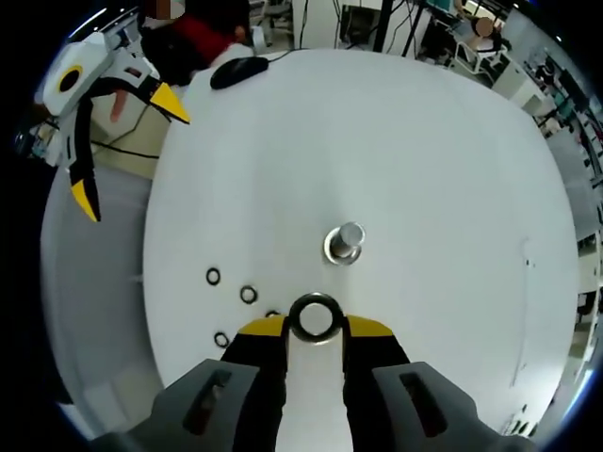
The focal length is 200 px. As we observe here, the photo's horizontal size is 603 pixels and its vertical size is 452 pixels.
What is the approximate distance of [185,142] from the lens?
23.3cm

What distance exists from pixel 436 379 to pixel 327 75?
1.229ft

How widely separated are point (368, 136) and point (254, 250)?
19.2cm

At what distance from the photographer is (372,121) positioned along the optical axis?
230 mm

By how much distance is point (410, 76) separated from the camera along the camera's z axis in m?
0.264

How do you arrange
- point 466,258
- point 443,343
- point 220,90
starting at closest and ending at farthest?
point 443,343, point 466,258, point 220,90

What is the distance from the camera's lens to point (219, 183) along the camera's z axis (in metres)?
0.213

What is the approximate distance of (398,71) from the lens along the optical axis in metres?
0.267

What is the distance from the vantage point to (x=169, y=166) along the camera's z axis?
22.4cm

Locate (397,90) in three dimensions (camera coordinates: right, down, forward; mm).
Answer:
(148, -233, 249)

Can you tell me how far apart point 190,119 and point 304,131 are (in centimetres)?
19.4

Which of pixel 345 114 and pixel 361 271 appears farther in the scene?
pixel 345 114

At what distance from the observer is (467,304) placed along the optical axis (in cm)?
17.2

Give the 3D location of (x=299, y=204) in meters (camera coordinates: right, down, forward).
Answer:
(-0.009, -0.027, 0.204)

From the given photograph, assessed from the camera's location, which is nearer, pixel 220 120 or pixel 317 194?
pixel 317 194

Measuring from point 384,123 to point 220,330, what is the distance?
32.0 centimetres

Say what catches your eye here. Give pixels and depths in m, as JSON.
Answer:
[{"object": "large washer", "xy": [316, 317], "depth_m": 0.178}]

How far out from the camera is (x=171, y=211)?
0.207m
